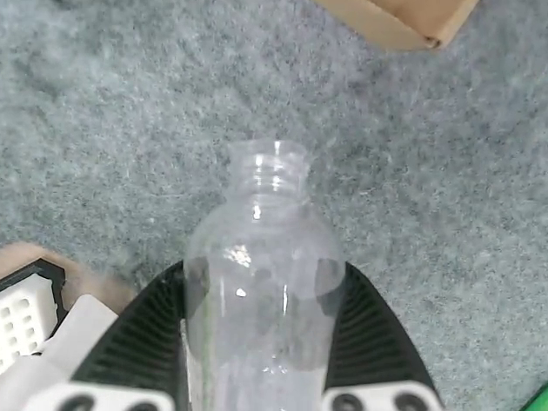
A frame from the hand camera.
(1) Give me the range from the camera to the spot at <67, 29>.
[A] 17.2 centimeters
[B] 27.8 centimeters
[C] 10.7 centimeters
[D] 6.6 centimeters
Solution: [A]
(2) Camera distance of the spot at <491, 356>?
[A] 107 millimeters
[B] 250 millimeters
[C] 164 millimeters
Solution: [B]
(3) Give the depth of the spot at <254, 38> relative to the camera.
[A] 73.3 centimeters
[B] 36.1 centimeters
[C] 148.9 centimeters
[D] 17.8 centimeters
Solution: [D]
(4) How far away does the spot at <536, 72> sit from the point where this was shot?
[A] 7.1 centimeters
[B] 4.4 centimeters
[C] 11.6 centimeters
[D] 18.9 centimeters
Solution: [D]
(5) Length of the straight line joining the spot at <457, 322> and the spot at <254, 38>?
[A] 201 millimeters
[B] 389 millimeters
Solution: [A]
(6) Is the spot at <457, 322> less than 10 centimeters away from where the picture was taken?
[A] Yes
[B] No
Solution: [B]
